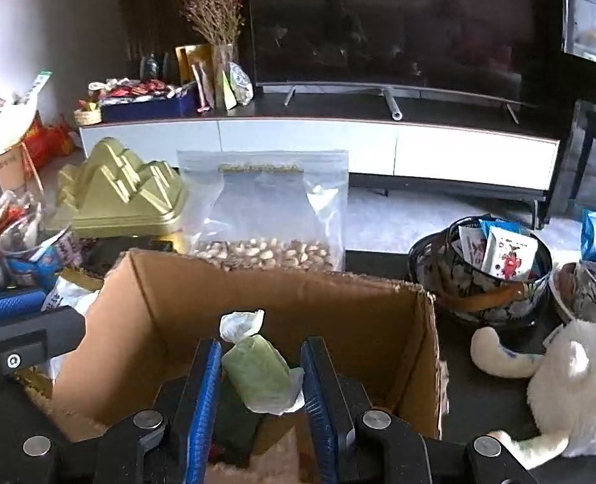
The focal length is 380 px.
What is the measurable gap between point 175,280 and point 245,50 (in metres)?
1.378

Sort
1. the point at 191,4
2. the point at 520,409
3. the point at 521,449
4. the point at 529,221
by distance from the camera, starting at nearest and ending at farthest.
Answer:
1. the point at 521,449
2. the point at 520,409
3. the point at 191,4
4. the point at 529,221

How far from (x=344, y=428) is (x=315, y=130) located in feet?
4.179

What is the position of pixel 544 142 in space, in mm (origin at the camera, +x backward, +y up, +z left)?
(-1158, 371, -936)

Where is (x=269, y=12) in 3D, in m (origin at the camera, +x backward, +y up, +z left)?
(-1.307, 0.923, 0.096)

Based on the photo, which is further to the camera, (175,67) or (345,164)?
(175,67)

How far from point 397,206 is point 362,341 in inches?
47.74

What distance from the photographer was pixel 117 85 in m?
1.390

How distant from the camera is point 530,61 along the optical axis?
4.118 feet

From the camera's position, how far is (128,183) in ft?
1.405

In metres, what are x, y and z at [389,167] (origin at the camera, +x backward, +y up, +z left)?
(-1.324, 0.270, -0.336)

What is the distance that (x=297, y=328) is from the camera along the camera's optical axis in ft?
0.955

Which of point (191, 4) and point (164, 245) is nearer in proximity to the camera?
point (164, 245)

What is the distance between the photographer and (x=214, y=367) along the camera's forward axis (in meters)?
0.100

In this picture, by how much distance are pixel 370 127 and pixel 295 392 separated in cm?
123.9

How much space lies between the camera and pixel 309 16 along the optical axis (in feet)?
4.286

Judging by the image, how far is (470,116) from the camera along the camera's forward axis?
1.297 metres

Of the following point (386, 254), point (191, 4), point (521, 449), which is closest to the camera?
point (521, 449)

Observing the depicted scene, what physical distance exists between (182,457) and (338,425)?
3.5 cm

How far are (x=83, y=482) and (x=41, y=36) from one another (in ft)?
10.264

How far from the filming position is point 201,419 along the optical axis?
7.9 centimetres

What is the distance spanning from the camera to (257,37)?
1.371 m

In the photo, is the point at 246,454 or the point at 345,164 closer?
the point at 246,454
